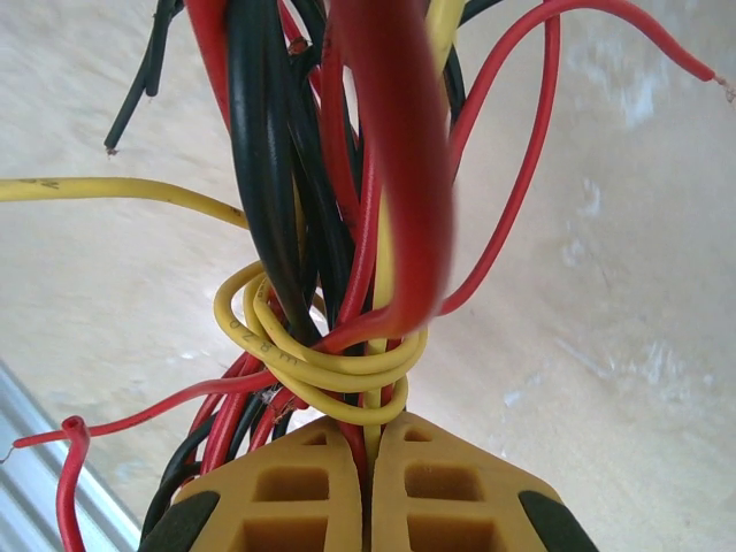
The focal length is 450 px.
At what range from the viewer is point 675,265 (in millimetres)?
179

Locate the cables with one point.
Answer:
(334, 345)

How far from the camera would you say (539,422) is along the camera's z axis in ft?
0.623

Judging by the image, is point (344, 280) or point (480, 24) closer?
point (344, 280)

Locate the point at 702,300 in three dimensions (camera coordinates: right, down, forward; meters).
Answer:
(0.133, 0.011, 0.177)

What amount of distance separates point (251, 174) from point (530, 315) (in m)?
0.159

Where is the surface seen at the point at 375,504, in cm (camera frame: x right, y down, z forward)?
(0.1, 3.1, 6.1)

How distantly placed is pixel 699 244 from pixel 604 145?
0.176 feet

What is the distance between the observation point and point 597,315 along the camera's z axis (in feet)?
0.608

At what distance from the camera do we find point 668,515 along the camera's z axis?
17.9 cm

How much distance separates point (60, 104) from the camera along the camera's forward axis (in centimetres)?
24.3

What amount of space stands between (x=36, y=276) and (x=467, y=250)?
0.230 m

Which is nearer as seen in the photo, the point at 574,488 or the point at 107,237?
the point at 574,488

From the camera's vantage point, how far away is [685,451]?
7.01 inches

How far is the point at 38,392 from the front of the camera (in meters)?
0.246

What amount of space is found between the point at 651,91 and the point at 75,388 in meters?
0.308

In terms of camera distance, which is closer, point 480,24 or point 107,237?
point 480,24

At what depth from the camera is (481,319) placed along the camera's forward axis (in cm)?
19.5
